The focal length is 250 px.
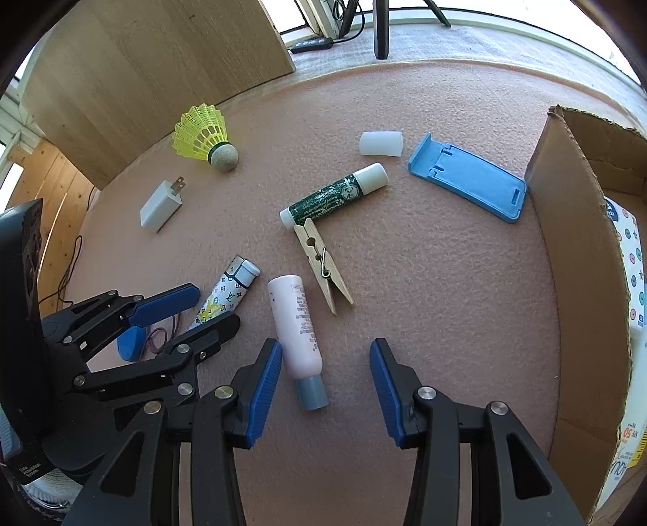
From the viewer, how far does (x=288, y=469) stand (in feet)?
0.393

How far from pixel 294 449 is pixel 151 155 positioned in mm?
459

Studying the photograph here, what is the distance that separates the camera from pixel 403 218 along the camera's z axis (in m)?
0.139

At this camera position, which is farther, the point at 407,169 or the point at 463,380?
the point at 407,169

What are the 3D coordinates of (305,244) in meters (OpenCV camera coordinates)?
(-0.011, -0.021, 0.142)

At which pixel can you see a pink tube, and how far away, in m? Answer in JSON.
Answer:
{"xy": [297, 336], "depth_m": 0.128}

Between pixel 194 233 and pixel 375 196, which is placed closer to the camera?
pixel 375 196

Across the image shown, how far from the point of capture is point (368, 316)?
0.131 m

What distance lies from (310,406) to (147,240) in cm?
24.8

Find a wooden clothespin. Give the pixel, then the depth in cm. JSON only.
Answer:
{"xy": [324, 271], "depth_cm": 13.4}

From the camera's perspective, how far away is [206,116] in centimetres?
18.4

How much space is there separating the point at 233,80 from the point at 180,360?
0.348m

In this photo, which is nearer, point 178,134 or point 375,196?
point 375,196

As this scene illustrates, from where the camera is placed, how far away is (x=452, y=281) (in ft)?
0.397

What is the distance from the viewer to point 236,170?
202 millimetres

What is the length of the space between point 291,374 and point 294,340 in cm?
1.9

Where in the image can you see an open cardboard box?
(578, 259)

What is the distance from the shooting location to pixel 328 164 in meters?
0.168

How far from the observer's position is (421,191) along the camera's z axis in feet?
0.459

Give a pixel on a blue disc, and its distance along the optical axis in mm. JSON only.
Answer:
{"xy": [132, 342], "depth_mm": 177}

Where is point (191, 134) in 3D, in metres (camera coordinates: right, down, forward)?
(-0.128, -0.140, 0.184)
